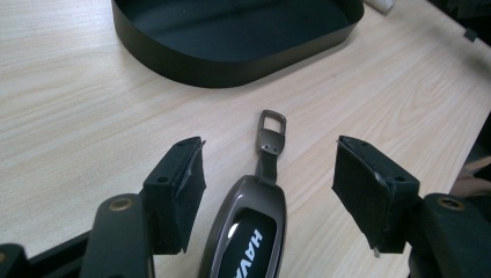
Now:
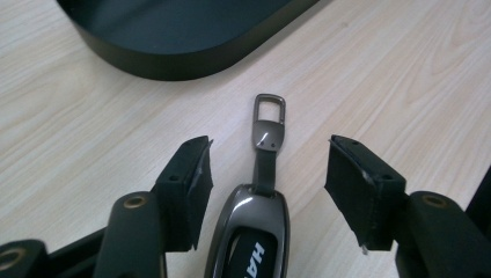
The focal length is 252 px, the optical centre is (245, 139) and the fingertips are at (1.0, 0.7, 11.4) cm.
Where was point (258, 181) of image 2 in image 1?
[262, 175]
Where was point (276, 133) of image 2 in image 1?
[278, 141]
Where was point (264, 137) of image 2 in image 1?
[268, 142]
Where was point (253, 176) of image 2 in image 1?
[256, 172]
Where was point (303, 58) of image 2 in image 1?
[301, 92]
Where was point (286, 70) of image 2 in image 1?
[287, 97]
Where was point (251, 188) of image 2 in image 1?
[256, 179]
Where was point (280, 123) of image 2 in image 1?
[282, 134]
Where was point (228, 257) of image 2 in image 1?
[229, 239]
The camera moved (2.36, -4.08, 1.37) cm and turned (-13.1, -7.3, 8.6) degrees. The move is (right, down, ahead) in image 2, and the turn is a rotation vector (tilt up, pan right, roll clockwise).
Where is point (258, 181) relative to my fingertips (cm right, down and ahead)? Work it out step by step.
In image 1: (262, 175)
Lens distortion: small
With the camera's turn undone = (262, 175) rotated by (13.1, 7.3, -8.6) degrees = (295, 112)
Shift in y = 112 − 181 = -69 px
Pixels from centre = 112 − 139 = -27 px
Depth = (focal length × move down − pixels from centre × move ahead) / shift = (252 × (-4.08) − (-27) × 1.37) / (-69) = (-1028.16 − (-36.99)) / (-69) = -991.17 / (-69) = 14.4 cm
Right of the camera = (x − centre x) × depth / focal length = (258 − 245) × 14.4 / 252 = 0.7 cm
Down from the camera = (y − centre y) × depth / focal length = (181 − 139) × 14.4 / 252 = 2.4 cm
From the fingertips = (right, down, depth) − fingertips = (0.7, 2.4, 14.4) − (1.0, 0.7, 11.4) = (-0.3, 1.7, 3.0) cm
Between the fingers? no
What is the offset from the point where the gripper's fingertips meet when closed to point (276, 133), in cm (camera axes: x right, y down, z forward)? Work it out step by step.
In image 1: (278, 141)
Lens distortion: small
With the camera's turn undone = (278, 141) rotated by (13.1, 7.3, -8.6) degrees = (308, 74)
Shift in y = 74 − 133 = -59 px
Pixels from centre = 74 − 139 = -65 px
Depth = (focal length × move down − pixels from centre × move ahead) / shift = (252 × (-4.08) − (-65) × 1.37) / (-59) = (-1028.16 − (-89.05)) / (-59) = -939.11 / (-59) = 15.9 cm
Right of the camera = (x − centre x) × depth / focal length = (276 − 245) × 15.9 / 252 = 2.0 cm
Down from the camera = (y − centre y) × depth / focal length = (133 − 139) × 15.9 / 252 = -0.4 cm
From the fingertips = (right, down, depth) − fingertips = (2.0, -0.4, 15.9) − (1.0, 0.7, 11.4) = (1.0, -1.1, 4.5) cm
Between the fingers? no
